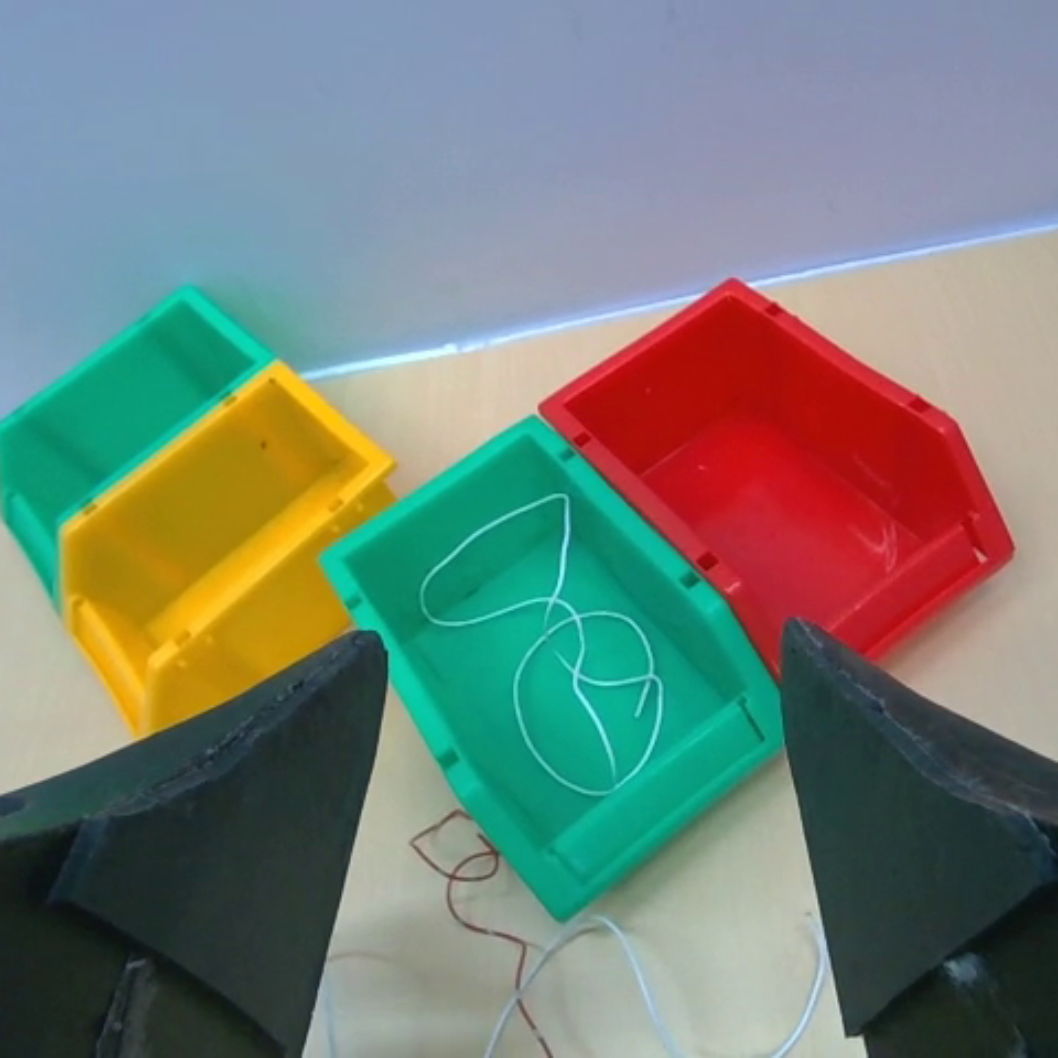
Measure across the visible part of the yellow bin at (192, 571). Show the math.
Real size ≈ 18.2 cm
Edge pixels: (94, 662), (374, 444)
Size in the image = √((374 − 94)² + (662 − 444)²) = 355 px
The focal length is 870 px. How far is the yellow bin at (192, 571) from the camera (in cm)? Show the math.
Distance from the camera = focal length × real size / size in the image = 870 × 18.2 / 355 = 44.6 cm
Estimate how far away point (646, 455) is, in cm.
45.6
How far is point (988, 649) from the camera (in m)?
0.374
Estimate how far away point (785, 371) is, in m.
0.421
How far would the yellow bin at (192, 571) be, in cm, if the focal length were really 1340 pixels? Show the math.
Distance from the camera = focal length × real size / size in the image = 1340 × 18.2 / 355 = 68.7 cm
